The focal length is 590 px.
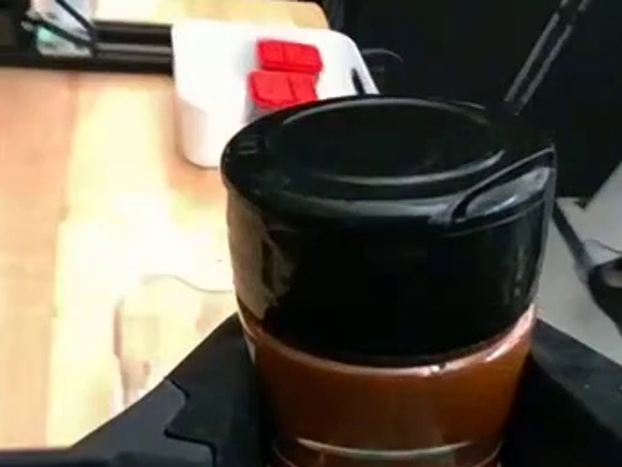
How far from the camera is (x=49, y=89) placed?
605mm

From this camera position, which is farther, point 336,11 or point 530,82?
point 530,82

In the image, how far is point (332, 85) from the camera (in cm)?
64.7

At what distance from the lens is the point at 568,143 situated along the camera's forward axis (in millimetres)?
1783

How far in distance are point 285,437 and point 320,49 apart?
61.6 centimetres

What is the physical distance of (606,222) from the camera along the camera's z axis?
6.622 ft

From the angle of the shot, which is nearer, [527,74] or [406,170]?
[406,170]

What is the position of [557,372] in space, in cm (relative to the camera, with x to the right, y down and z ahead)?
(3.2, 1.8, 7.5)

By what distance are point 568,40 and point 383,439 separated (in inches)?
64.70

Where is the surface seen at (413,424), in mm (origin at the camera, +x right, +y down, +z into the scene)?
(13, 25, 76)

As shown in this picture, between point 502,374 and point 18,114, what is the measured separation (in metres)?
0.602

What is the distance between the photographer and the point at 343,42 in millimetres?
644

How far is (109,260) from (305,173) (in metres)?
0.451

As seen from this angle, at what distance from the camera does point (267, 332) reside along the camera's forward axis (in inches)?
3.03

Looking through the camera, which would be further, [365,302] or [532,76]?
[532,76]

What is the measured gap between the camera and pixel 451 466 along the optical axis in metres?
0.081

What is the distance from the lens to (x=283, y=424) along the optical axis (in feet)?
0.273

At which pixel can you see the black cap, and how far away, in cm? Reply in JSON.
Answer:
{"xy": [386, 258], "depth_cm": 6.5}
